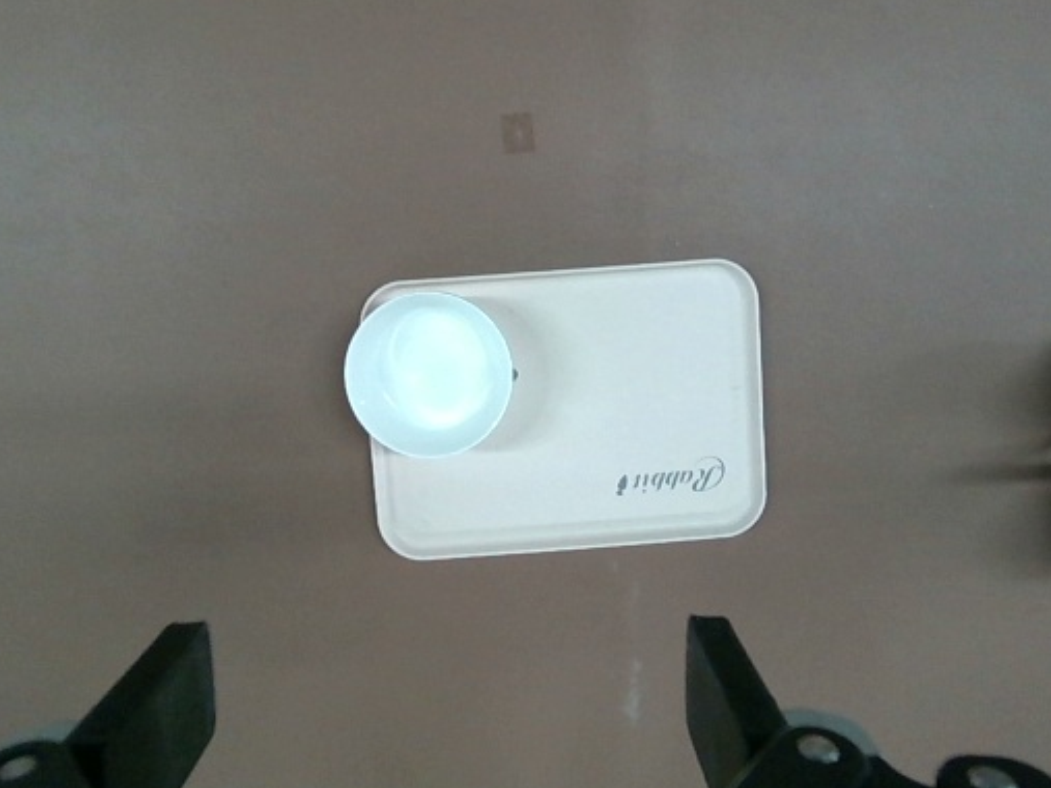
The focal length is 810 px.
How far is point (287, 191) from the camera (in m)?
0.61
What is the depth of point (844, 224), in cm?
61.9
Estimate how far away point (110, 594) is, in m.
0.64
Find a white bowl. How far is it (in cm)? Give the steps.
Position in the image: (430, 374)
Edge pixels: (345, 375), (513, 375)
Apparent size = 513 - 345 = 168 px
Physical size ~ 12.0 cm
Distance = focal length * physical size / apparent size = 810 * 12.0 / 168 = 57.9 cm
